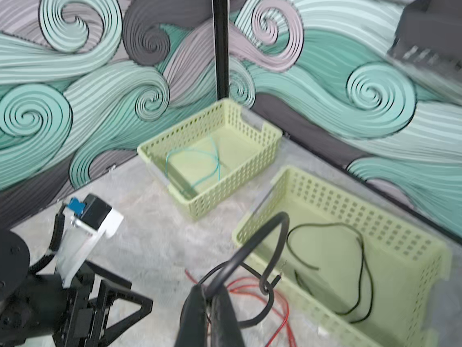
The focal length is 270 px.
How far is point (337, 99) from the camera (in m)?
0.63
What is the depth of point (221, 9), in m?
0.75
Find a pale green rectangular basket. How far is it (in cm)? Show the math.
Location: (408, 258)
Edges: (316, 323), (392, 215)
Size in pixels = √((392 - 316)² + (323 - 215)²) = 132 px
Real size ≈ 21.9 cm
Depth = focal length × real size / size in pixels = 270 × 21.9 / 132 = 44.8 cm
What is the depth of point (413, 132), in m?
0.53
